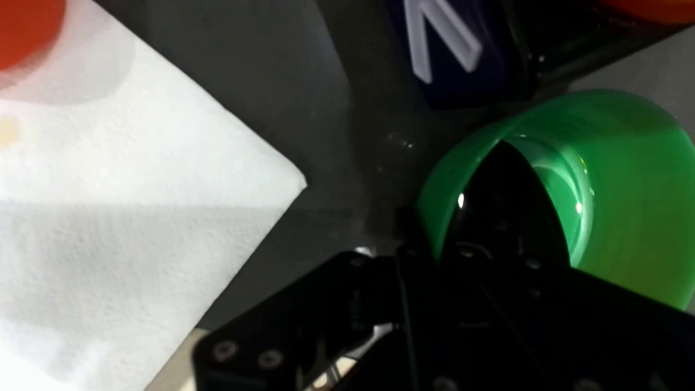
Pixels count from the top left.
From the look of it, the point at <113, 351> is 6.8 inches from the camera.
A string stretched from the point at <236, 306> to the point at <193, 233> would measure 1.5 inches.
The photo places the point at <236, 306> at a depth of 7.2 inches.
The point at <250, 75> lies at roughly 6.6 inches from the camera.
